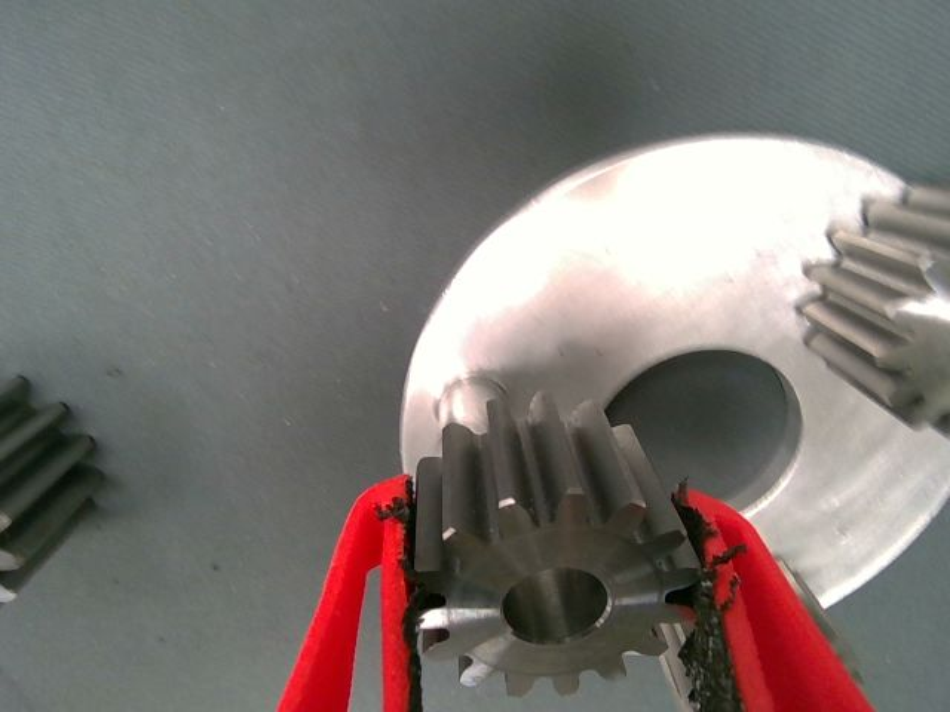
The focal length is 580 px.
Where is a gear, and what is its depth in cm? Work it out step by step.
Pixel: (552, 548)
Edges: (415, 548), (685, 540)
Size in the image = √((685 - 415)² + (548 - 540)²) = 270 px
Physical size ≈ 3.6 cm
Depth = focal length × physical size / size in the image = 580 × 3.6 / 270 = 7.7 cm
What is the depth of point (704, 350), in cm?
13.5
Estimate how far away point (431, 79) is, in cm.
11.2
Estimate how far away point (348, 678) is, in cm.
6.6
